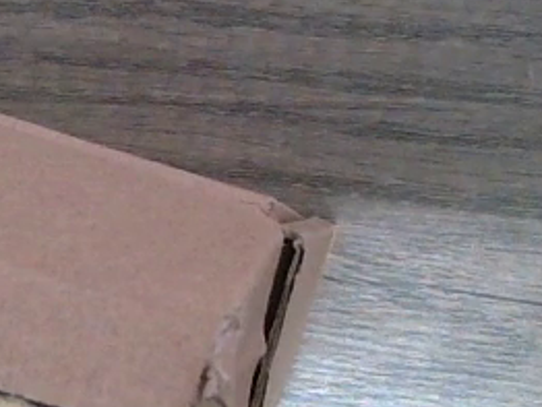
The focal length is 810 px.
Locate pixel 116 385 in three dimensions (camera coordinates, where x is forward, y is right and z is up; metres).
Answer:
(0.087, -0.017, -0.020)

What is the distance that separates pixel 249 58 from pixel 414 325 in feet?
0.246

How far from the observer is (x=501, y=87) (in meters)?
0.191

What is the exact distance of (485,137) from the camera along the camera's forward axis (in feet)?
0.629

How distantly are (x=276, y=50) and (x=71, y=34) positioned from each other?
0.053m

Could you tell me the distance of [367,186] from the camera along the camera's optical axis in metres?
0.196

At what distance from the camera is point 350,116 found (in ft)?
0.639

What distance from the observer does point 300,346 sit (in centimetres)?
19.9

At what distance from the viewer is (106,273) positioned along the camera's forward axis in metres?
0.098

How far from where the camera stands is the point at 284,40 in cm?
19.6

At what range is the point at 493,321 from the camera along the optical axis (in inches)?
7.64

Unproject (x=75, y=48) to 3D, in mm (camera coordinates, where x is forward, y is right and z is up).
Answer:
(201, -50, 40)

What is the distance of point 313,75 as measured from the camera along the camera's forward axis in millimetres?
195

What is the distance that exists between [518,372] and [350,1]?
0.312 feet

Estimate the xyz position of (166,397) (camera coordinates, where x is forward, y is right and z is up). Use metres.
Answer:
(0.087, -0.011, -0.021)

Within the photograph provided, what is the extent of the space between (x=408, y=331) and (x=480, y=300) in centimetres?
1.8

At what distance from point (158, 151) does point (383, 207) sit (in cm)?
5.6
